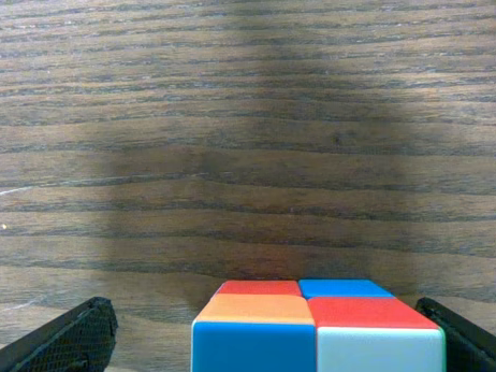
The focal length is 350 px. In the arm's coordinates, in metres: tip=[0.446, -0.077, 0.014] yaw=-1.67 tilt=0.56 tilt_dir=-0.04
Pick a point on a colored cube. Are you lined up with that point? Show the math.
Colored cube: at (380, 343)
Where the gripper would land: (252, 317)
Offset right in the image ~ 0.026 m
Offset up in the image ~ 0.003 m
Image right, in the arm's axes = (cos(yaw), sin(yaw)) = (cos(-1.67), sin(-1.67)) = (-0.099, -0.995)
Image up, in the arm's axes = (-sin(yaw), cos(yaw)) = (0.995, -0.099)
Move = offset right * image right + offset up * image up = 0.026 * (-0.099, -0.995) + 0.003 * (0.995, -0.099) = (0.000, -0.026) m
Goal = tip + move = (0.446, -0.077) + (0.000, -0.026) = (0.446, -0.103) m
Length of the move = sqrt(0.000**2 + (-0.026)**2) = 0.026 m
Lined up (within 0.02 m)? 0.026 >= 0.02, so no
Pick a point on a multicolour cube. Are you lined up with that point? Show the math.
Multicolour cube: at (314, 332)
Where the gripper would land: (252, 317)
Offset right in the image ~ 0.014 m
Offset up in the image ~ 0.004 m
Image right, in the arm's axes = (cos(yaw), sin(yaw)) = (cos(-1.67), sin(-1.67)) = (-0.099, -0.995)
Image up, in the arm's axes = (-sin(yaw), cos(yaw)) = (0.995, -0.099)
Move = offset right * image right + offset up * image up = 0.014 * (-0.099, -0.995) + 0.004 * (0.995, -0.099) = (0.003, -0.014) m
Goal = tip + move = (0.446, -0.077) + (0.003, -0.014) = (0.449, -0.091) m
Length of the move = sqrt(0.003**2 + (-0.014)**2) = 0.014 m
Lined up (within 0.02 m)? 0.014 < 0.02, so yes
